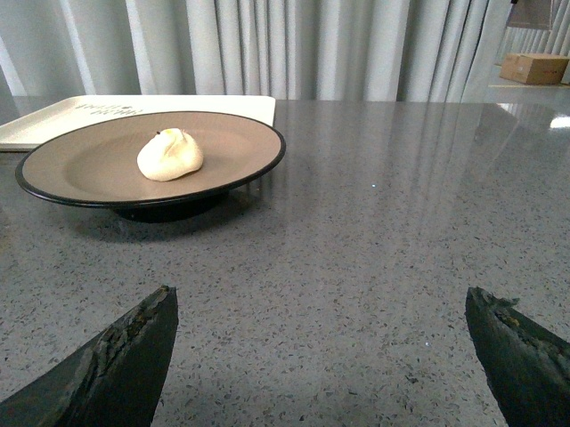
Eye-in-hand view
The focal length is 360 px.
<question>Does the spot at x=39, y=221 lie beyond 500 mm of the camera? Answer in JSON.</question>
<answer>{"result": false}</answer>
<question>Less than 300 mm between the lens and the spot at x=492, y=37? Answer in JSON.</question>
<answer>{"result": false}</answer>
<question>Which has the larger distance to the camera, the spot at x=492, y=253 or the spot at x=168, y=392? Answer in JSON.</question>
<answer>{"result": "spot at x=492, y=253"}</answer>
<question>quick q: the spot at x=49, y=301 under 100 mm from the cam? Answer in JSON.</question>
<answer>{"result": false}</answer>
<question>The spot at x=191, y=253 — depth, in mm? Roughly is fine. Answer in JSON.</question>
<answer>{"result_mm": 259}</answer>
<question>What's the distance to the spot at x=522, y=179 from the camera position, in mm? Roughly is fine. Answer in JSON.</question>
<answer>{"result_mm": 384}</answer>
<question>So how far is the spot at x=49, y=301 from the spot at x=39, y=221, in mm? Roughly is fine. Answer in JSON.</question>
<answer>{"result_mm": 113}</answer>
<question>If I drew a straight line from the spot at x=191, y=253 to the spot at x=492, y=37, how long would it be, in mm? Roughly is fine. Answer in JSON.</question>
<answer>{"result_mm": 667}</answer>
